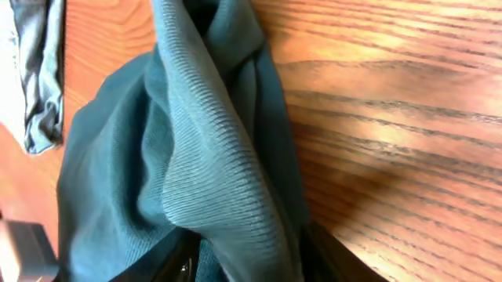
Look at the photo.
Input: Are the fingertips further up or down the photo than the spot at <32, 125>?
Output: Down.
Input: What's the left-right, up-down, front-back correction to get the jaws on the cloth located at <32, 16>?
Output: Left by 26.3 cm / up by 8.0 cm / forward by 26.5 cm.
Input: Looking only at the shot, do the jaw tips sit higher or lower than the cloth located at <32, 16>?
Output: Lower.
